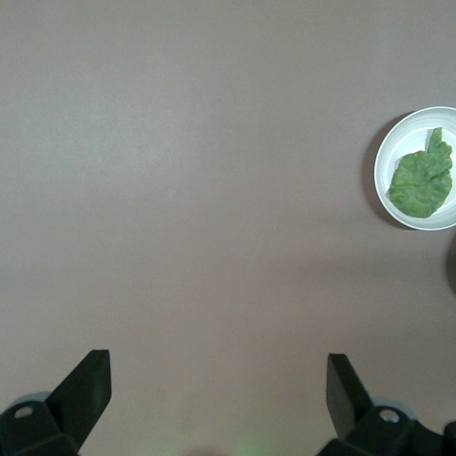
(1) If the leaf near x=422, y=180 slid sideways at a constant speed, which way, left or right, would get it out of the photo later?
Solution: Left
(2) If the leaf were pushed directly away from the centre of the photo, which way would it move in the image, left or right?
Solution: Right
